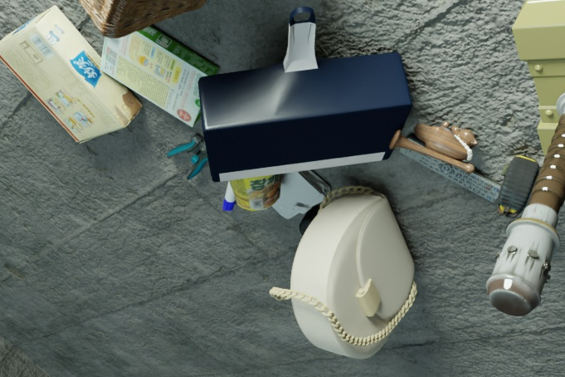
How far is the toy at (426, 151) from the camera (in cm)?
90.2
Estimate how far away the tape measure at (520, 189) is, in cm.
88.3
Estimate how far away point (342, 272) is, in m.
1.013
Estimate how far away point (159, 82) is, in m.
1.083
